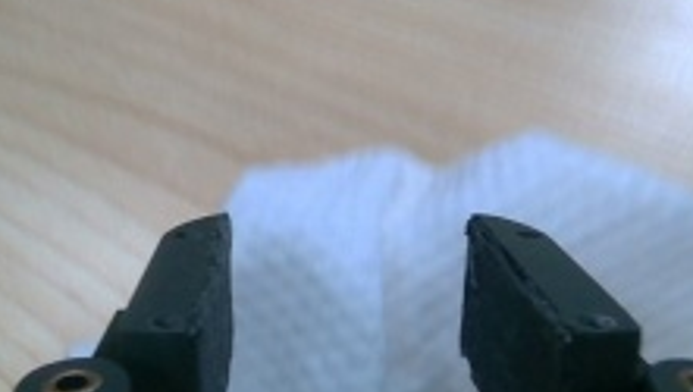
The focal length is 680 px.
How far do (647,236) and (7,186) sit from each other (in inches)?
5.45

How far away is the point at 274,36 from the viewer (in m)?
0.18

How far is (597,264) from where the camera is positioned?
13.4cm

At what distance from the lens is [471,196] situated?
14.5cm

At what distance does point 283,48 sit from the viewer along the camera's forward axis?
176 millimetres

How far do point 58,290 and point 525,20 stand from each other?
5.27 inches

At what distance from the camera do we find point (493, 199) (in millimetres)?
142

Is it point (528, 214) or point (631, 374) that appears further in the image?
point (528, 214)

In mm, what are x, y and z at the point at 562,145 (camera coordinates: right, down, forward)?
(48, -11, 159)

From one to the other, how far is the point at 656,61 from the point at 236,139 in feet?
0.35

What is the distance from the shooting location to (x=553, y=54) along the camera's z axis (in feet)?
0.58

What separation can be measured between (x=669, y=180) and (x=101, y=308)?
4.93 inches

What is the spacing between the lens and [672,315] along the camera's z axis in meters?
0.13

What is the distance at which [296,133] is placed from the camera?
160mm

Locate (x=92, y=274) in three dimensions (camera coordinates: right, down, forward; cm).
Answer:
(-5.3, 1.6, 13.7)

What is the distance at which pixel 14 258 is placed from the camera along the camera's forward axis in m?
0.14

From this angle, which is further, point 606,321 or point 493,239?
point 493,239

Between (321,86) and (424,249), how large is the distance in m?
0.06

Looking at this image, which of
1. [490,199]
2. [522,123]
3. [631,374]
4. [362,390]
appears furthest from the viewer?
[522,123]

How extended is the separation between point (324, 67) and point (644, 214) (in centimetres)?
8.1

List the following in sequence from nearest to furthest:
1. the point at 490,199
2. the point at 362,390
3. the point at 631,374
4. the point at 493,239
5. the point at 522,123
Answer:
the point at 631,374
the point at 493,239
the point at 362,390
the point at 490,199
the point at 522,123

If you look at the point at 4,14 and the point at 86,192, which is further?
the point at 4,14

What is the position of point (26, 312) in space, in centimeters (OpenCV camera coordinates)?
(-6.4, 2.3, 13.1)
